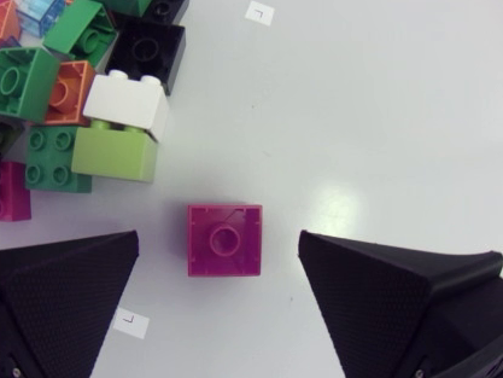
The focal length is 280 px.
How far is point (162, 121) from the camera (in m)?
0.126
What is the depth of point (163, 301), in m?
0.130
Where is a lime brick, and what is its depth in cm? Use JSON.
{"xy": [116, 152], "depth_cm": 10.3}
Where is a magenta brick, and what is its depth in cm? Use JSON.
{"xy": [11, 204], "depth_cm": 10.8}
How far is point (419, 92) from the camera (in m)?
0.155
